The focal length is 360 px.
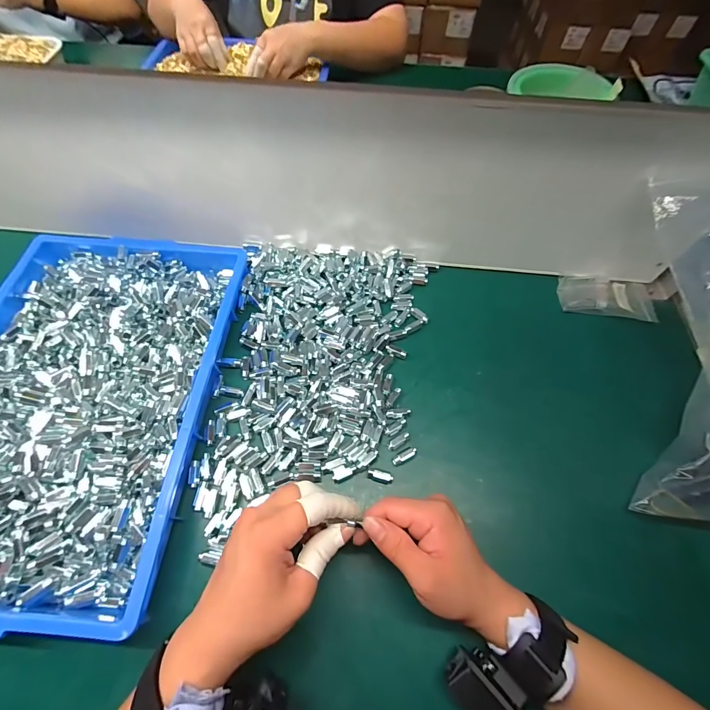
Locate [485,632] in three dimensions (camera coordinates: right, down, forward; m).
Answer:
(0.102, 0.217, 0.280)

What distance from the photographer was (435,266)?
52.5 centimetres

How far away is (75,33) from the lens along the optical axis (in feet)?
3.257

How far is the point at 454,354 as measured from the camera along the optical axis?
0.461 meters

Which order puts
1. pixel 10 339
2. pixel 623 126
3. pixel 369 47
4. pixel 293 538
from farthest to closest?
pixel 369 47, pixel 10 339, pixel 623 126, pixel 293 538

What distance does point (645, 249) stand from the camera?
47.5 cm

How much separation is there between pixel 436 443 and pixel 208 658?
11.02 inches

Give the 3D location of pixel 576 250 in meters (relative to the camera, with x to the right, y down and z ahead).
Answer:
(0.307, -0.145, 0.497)

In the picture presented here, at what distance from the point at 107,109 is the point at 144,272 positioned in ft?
0.665

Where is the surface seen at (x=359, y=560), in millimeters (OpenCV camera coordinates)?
(5, 206, 360)

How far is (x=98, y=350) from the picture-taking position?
0.412 m

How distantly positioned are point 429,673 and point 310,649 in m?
0.105

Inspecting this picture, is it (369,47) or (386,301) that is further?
(369,47)

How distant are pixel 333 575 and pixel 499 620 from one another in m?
0.153

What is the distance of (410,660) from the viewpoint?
1.034 ft

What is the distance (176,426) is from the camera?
37.5cm

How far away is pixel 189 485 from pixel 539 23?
250.2 cm

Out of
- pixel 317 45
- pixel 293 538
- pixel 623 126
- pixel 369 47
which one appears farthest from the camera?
pixel 369 47

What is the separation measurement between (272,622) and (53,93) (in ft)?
2.087

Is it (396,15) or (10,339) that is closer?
(10,339)

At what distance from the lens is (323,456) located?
38.9cm

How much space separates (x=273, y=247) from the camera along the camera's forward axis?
52.5 centimetres

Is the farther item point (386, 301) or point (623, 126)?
point (386, 301)
